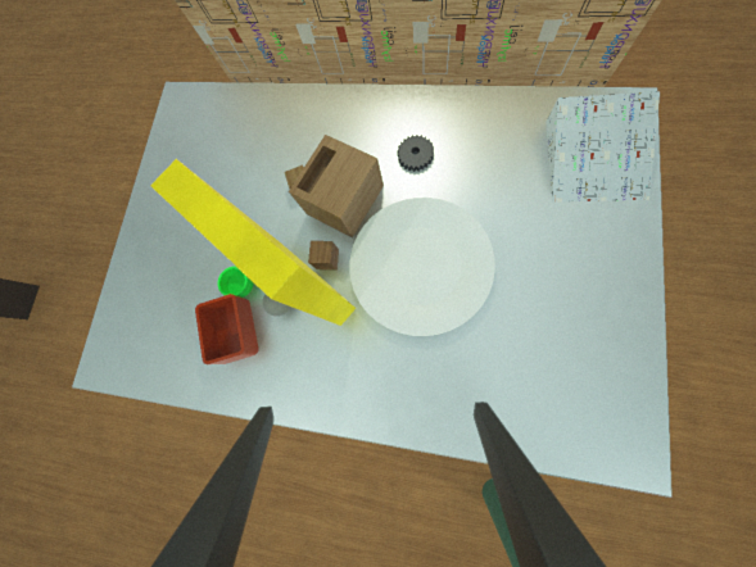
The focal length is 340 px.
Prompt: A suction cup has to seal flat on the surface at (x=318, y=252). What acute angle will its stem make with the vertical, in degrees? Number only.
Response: 0

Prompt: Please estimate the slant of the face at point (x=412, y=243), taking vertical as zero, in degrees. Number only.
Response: 90

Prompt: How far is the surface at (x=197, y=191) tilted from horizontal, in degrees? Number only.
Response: 0

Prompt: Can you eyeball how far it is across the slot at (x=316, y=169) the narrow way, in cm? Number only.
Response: 2.2

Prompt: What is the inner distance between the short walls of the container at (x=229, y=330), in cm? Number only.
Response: 7.7

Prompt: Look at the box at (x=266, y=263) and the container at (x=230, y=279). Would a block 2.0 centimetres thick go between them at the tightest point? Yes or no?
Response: Yes.

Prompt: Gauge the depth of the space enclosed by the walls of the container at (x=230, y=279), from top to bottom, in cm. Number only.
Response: 1.9

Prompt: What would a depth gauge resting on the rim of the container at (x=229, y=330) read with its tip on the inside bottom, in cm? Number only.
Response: 3.6

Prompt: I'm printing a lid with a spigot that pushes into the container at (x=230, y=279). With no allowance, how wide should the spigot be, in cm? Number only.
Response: 3.9

